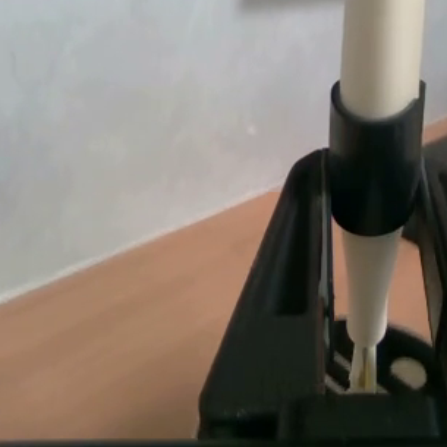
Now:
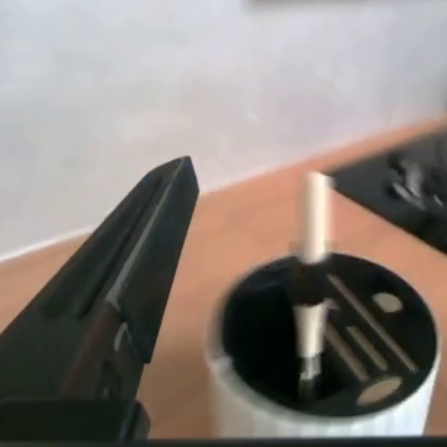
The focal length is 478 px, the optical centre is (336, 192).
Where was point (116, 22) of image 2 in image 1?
[94, 35]
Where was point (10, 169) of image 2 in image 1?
out of view
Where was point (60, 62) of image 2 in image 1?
[32, 83]
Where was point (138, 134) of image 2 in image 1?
[126, 158]
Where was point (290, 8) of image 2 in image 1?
[288, 10]
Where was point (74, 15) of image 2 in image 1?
[44, 28]
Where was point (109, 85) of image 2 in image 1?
[89, 106]
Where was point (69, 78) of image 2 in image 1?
[43, 100]
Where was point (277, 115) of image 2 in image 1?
[279, 127]
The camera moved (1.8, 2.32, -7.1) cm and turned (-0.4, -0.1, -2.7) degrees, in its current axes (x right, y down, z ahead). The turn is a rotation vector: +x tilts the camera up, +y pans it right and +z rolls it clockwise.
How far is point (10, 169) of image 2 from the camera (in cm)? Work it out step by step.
Same point in image 1: out of view, so can't triangulate
Depth by eye ≈ 58.1 cm
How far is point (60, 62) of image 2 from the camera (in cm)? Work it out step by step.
Same point in image 1: (32, 83)
Lens distortion: small
Without the rotation = (32, 83) rotated by (0.4, 0.1, 2.7) degrees = (38, 65)
Shift in x = 38 − 60 = -22 px
Pixels from centre = 38 − 336 = -298 px
Depth = (focal length × move right − pixels from centre × move ahead) ÷ shift = (478 × 1.8 − (-298) × (-7.1)) ÷ (-22) = (860.4 − 2115.8) ÷ (-22) = -1255.4 ÷ (-22) = 57.1 cm
